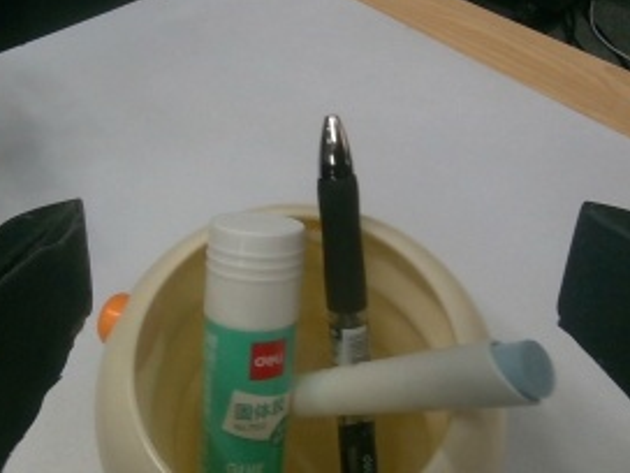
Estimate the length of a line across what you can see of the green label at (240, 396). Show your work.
True size ≈ 2.0 cm
Endpoints: (206, 396), (289, 398)
Size in pixels = √((289 - 206)² + (398 - 396)²) = 83 px
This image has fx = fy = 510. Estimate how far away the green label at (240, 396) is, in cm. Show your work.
Depth = focal length × true size / size in pixels = 510 × 2.0 / 83 = 12.3 cm
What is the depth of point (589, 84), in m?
0.364
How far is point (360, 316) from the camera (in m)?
0.116
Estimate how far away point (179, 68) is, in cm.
38.0
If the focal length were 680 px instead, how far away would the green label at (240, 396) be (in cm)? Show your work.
Depth = focal length × true size / size in pixels = 680 × 2.0 / 83 = 16.4 cm
